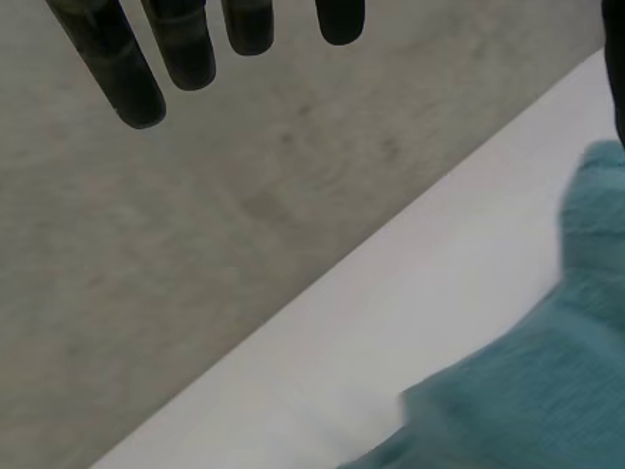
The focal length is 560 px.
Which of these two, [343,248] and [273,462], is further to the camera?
[343,248]

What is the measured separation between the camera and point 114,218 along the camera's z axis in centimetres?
57.0

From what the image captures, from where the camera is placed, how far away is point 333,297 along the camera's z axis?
574mm

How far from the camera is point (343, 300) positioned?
0.552 metres

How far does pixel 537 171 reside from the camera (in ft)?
1.837

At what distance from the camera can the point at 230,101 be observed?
2.034ft

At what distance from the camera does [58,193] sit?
55.1cm

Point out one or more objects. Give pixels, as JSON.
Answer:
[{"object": "towel", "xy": [611, 458]}]

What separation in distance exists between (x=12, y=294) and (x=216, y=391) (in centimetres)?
20.7

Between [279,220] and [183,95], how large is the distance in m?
0.167

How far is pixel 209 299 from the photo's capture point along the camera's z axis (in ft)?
1.984

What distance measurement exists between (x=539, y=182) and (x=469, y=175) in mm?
134

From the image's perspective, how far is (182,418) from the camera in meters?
0.528

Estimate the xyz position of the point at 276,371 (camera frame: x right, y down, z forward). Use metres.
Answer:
(-0.032, 0.123, 0.500)

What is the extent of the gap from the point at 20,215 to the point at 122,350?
159 mm

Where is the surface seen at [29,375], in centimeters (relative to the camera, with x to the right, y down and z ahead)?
(-26.3, 13.2, 53.6)

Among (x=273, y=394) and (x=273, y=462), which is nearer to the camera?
(x=273, y=462)

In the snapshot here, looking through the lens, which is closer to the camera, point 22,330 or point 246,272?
point 22,330
